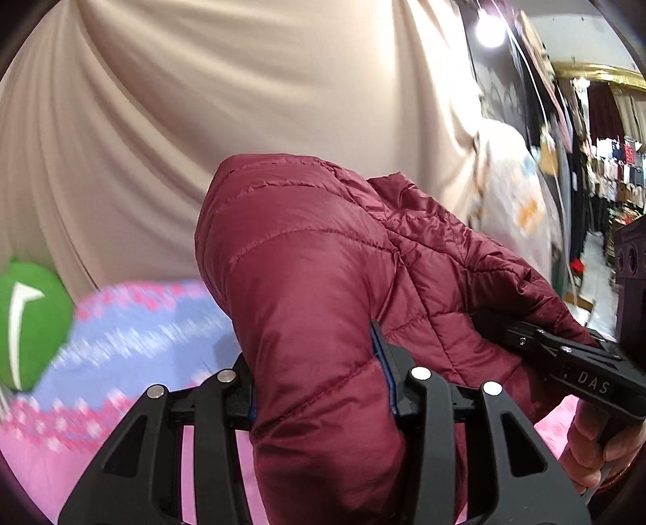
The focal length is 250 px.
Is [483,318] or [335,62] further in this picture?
[335,62]

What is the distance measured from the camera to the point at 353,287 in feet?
0.35

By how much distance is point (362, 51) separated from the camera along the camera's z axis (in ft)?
1.50

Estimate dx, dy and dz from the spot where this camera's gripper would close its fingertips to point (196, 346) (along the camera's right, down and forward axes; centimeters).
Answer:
(-25.6, 13.4, 31.3)

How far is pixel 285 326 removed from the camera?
8.6cm

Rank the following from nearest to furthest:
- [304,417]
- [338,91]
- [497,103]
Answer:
1. [304,417]
2. [338,91]
3. [497,103]

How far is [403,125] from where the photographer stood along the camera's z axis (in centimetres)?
61.4

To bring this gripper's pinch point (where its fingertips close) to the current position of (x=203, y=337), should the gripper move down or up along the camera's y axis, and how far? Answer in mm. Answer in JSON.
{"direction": "down", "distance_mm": 119}

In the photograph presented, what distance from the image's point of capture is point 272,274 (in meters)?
0.10

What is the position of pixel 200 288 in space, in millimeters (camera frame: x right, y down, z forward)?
(-306, 62, 576)

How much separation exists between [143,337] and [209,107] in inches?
19.71

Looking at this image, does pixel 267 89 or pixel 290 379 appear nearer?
pixel 290 379

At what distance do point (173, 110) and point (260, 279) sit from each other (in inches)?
18.89

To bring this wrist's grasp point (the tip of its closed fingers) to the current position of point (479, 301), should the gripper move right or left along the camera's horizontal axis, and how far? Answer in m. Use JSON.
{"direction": "right", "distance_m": 0.116}

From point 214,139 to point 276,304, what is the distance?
0.46 metres

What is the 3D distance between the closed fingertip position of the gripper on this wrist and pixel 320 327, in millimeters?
47

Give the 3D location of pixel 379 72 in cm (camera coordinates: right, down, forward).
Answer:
(15.3, -51.0, 50.8)

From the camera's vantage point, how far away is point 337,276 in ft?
0.35

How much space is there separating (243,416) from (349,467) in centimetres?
3.7

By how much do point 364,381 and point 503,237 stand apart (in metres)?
0.78

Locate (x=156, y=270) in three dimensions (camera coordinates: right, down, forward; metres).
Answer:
(-0.397, 0.016, 0.506)

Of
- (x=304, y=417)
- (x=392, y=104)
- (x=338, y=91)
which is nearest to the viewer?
(x=304, y=417)

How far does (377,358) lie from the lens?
92 millimetres

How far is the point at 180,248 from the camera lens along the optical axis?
19.96 inches

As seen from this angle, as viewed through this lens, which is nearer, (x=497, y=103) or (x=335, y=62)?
(x=335, y=62)

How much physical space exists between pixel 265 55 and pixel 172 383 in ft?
2.21

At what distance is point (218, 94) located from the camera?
375 mm
